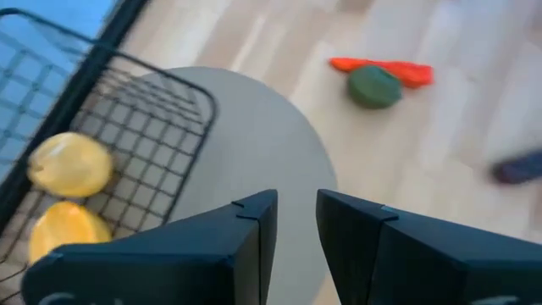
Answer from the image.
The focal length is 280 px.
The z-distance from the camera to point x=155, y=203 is 35.2 cm.
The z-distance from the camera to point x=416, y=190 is 38.0 cm.
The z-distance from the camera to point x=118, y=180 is 35.3 cm.
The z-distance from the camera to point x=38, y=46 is 37.0 cm.
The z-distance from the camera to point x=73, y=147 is 30.2 cm.
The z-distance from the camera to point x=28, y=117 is 34.9 cm.
